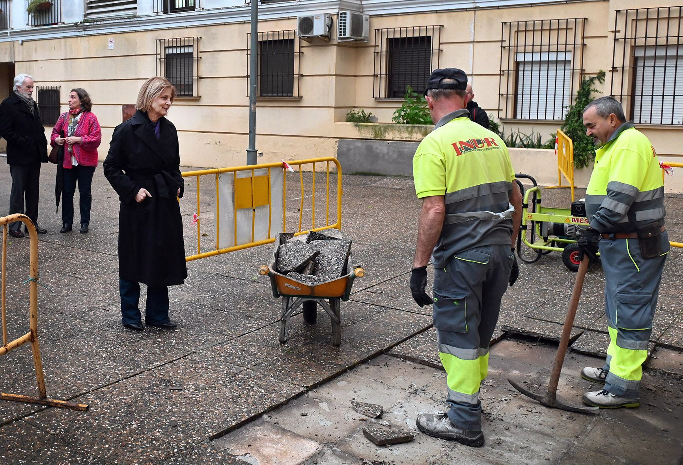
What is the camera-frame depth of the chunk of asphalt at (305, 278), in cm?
521.5
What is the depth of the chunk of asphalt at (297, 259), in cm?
555.5
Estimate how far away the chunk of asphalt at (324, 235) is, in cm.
619.5
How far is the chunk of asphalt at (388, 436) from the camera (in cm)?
386.5
